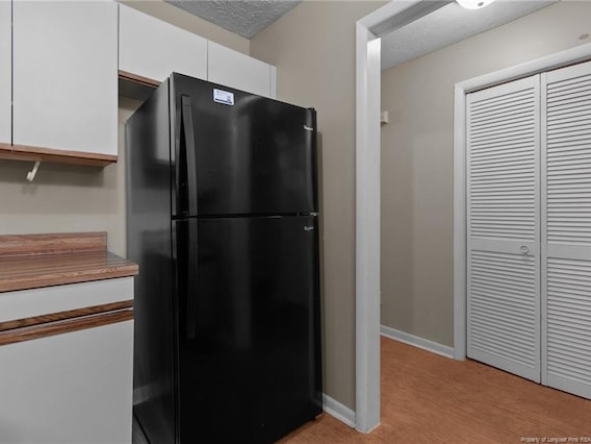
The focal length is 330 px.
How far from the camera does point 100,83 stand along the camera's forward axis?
1.51 m

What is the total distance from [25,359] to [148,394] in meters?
0.60

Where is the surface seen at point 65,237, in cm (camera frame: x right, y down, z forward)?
(-117, 8, 170)

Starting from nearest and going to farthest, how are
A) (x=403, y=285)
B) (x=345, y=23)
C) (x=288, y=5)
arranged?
(x=345, y=23), (x=288, y=5), (x=403, y=285)

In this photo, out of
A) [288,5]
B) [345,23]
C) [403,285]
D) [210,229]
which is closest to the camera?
[210,229]

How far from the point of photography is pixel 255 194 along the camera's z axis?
149 cm

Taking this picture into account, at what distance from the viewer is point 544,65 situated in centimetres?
208

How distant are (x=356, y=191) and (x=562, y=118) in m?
1.50

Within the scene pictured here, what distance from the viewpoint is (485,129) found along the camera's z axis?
95.4 inches

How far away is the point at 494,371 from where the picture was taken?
2.35 meters

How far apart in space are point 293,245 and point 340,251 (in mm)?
313

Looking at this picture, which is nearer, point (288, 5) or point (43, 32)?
point (43, 32)

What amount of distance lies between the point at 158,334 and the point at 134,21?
1501 millimetres

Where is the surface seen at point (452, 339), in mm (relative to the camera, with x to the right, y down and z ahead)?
(1228, 917, 2582)

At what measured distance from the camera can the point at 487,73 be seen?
2367 millimetres

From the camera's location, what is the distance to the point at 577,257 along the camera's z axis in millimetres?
2018

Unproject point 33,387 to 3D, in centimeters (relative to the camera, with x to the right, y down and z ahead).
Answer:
(-88, 56, 113)

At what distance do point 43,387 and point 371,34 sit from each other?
2.02 meters

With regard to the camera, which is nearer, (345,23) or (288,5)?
(345,23)

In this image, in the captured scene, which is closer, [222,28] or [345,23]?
[345,23]

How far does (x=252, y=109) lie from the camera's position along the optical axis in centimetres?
148

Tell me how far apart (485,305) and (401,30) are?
6.89ft

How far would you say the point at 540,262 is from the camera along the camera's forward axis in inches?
85.4
